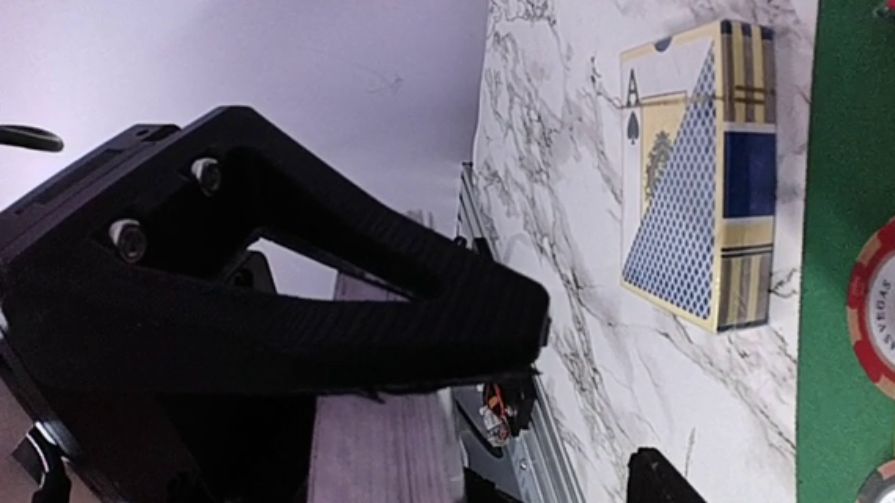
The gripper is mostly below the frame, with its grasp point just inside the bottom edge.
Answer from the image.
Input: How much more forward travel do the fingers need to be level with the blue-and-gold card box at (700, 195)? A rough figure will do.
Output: Depth-wise, along the approach, the blue-and-gold card box at (700, 195) lies in front of the fingers by 8 cm.
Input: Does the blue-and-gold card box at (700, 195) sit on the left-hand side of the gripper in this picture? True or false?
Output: False.
